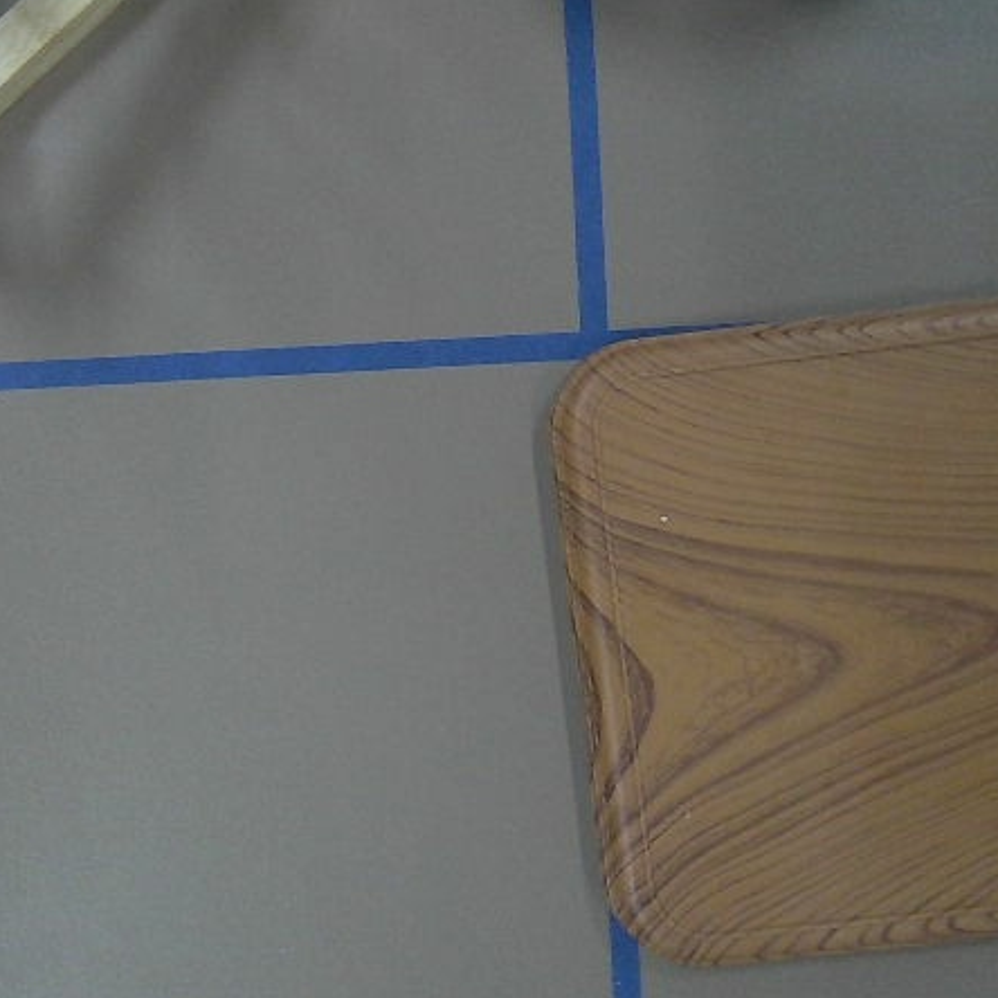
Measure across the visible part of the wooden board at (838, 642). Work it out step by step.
True span ≈ 21.2 cm
Endpoints: (806, 321), (869, 947)
Apparent span = √((869 − 806)² + (947 − 321)²) = 629 px
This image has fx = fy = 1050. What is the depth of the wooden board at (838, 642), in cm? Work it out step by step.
Depth = focal length × true span ÷ apparent span = 1050 × 21.2 ÷ 629 = 35.4 cm
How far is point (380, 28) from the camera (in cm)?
37.7
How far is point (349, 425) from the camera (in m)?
0.375
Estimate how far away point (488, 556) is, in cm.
37.1
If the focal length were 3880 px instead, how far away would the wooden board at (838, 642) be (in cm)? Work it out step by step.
Depth = focal length × true span ÷ apparent span = 3880 × 21.2 ÷ 629 = 130.8 cm
